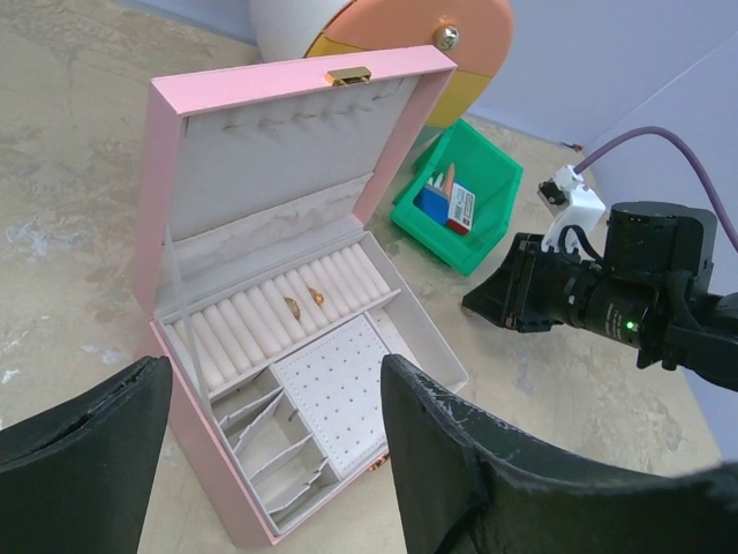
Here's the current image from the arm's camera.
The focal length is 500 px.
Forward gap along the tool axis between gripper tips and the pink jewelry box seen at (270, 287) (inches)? approximately 7.6 inches
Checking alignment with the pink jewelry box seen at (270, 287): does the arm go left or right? left
